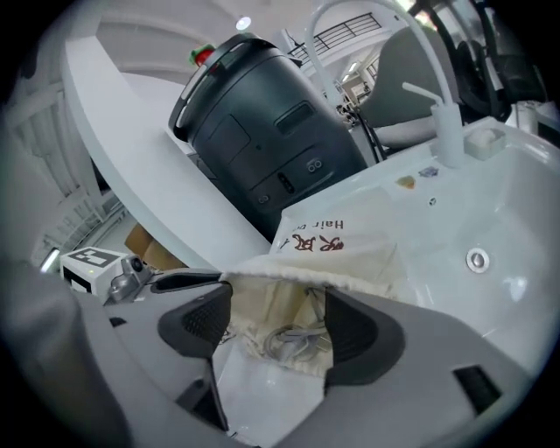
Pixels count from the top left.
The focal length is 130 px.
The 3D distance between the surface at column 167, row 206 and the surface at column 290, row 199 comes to 41.7 cm.
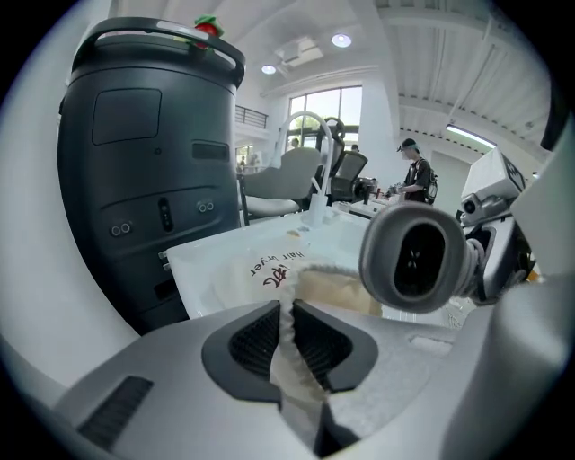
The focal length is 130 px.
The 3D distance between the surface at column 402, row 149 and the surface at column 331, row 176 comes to 344.0 cm.
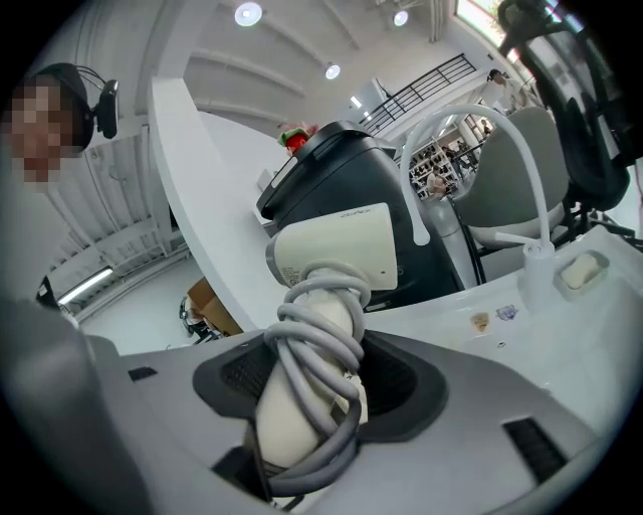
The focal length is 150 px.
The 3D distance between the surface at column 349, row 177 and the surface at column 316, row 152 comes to 13.2 cm.
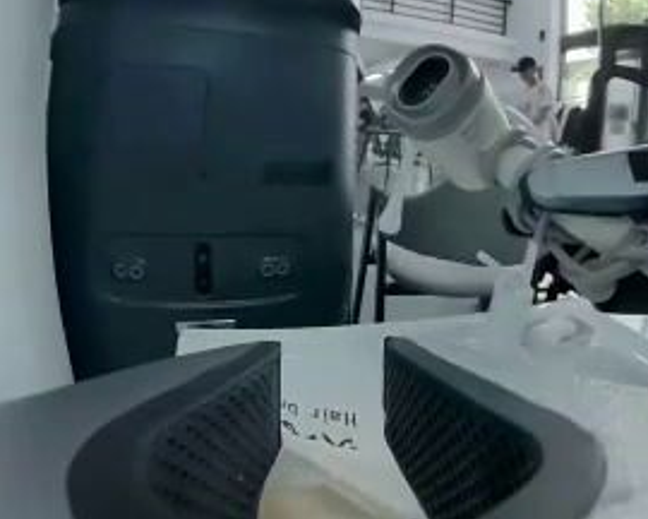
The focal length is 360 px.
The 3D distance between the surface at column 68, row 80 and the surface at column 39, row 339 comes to 37.5 cm.
